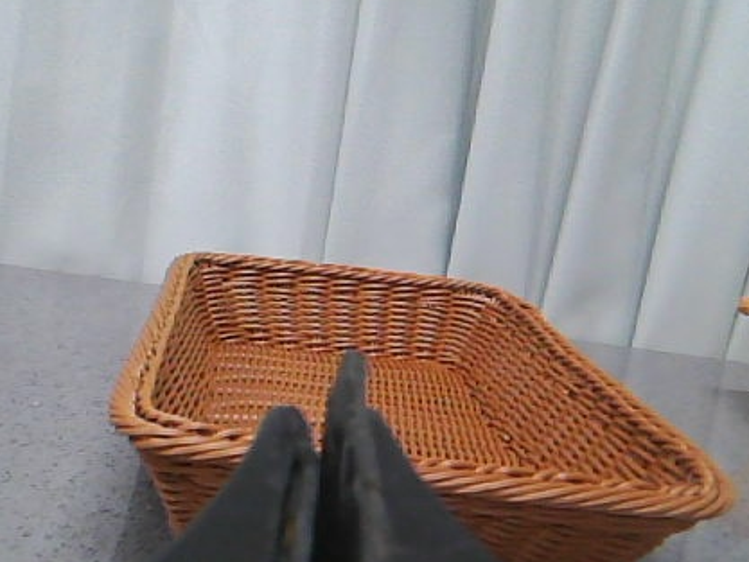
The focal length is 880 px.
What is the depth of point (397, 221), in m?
0.795
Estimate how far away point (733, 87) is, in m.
0.793
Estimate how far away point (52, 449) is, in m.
0.432
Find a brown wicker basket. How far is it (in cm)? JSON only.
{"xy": [532, 417], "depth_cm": 49.1}
